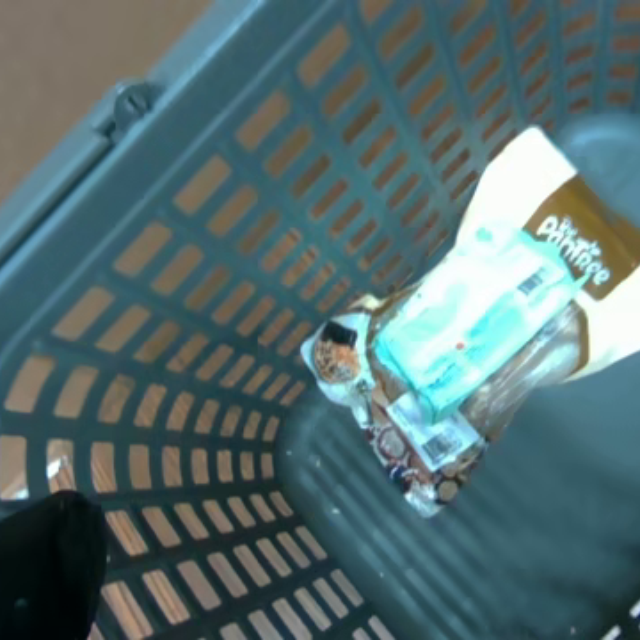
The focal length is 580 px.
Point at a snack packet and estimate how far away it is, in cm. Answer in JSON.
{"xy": [555, 292], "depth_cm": 32.9}
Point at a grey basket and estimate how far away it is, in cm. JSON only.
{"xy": [251, 194], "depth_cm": 25.6}
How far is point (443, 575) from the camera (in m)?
0.363
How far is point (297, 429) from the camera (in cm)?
40.9
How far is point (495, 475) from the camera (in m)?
0.367
